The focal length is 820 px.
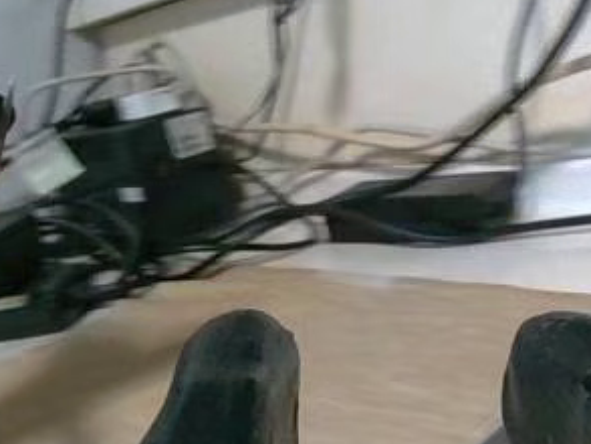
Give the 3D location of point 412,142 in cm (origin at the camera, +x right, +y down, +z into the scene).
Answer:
(8.9, -5.9, 60.6)

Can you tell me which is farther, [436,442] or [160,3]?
[160,3]

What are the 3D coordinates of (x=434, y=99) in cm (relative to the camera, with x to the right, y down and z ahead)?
(10.1, -8.7, 58.2)

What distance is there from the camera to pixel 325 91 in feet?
2.186

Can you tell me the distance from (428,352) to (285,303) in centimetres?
13.6

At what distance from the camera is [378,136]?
2.078 feet

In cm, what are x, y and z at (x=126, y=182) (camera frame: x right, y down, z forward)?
(-13.9, -3.1, 68.3)

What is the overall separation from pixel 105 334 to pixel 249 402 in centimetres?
47.1

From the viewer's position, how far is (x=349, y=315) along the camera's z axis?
0.441 metres

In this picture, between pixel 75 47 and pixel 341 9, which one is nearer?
pixel 341 9

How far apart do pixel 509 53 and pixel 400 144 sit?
0.120 meters

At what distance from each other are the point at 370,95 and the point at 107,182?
23.3 centimetres

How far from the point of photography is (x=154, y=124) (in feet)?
2.226

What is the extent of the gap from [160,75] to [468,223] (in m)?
0.404

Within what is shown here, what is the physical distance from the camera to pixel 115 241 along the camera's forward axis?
626 mm

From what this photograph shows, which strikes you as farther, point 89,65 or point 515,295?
point 89,65

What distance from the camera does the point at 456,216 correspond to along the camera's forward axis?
0.516 meters

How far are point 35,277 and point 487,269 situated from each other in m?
0.320

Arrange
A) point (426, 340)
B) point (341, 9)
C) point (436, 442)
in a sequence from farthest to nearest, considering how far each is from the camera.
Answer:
1. point (341, 9)
2. point (426, 340)
3. point (436, 442)

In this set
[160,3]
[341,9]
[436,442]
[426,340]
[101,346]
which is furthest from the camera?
[160,3]

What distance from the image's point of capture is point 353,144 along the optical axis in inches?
25.68

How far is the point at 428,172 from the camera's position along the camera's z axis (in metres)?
0.527

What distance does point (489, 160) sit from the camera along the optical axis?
0.550 meters
